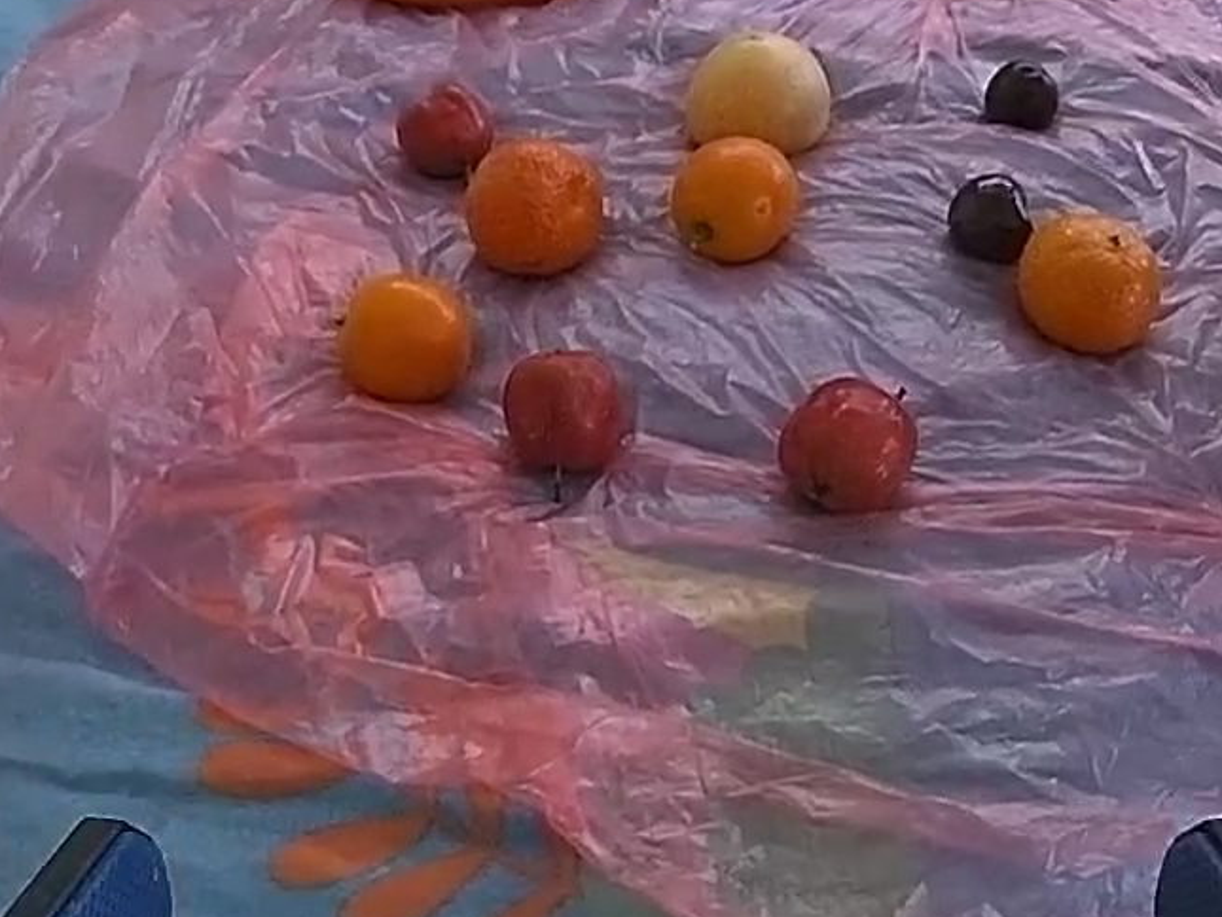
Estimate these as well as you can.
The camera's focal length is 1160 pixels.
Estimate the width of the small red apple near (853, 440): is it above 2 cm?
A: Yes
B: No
A

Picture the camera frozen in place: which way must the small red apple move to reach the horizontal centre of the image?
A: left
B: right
A

